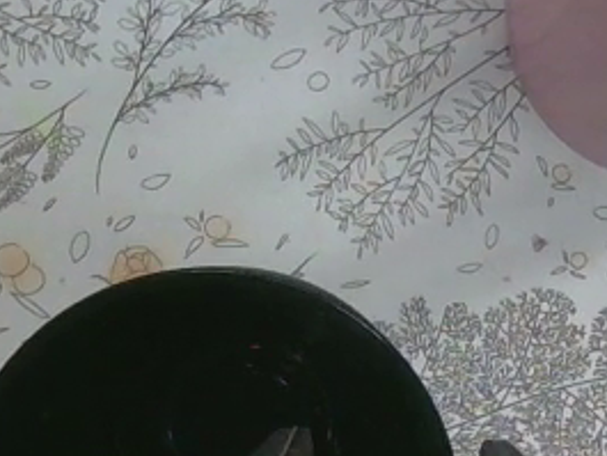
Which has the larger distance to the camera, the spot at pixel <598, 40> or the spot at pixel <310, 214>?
The spot at pixel <310, 214> is farther.

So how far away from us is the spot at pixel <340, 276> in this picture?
That's 28.7 cm.

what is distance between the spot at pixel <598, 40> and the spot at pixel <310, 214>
It comes to 10.6 cm.

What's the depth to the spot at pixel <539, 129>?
I'd say 28.8 cm.

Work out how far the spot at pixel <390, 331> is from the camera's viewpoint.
Somewhere near 28.6 cm.

